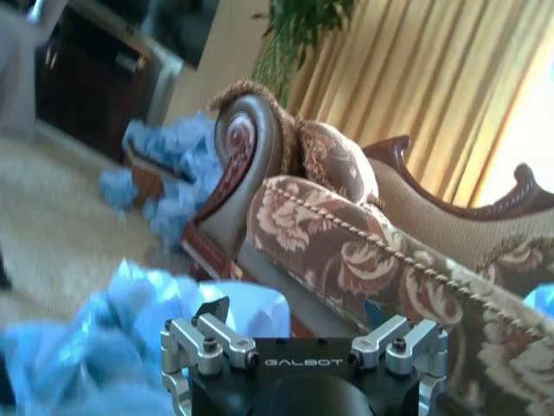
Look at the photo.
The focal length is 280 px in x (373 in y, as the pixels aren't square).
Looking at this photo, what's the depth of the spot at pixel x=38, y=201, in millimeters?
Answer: Its depth is about 997 mm.
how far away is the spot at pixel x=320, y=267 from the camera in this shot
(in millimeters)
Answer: Depth: 748 mm.
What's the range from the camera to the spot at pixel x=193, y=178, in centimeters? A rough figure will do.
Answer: Estimated at 147 cm.
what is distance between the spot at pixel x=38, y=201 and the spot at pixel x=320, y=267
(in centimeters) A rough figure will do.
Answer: I'd say 101 cm.
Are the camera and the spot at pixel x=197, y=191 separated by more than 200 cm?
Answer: Nope.
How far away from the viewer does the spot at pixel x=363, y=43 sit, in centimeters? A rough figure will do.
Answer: Roughly 247 cm.
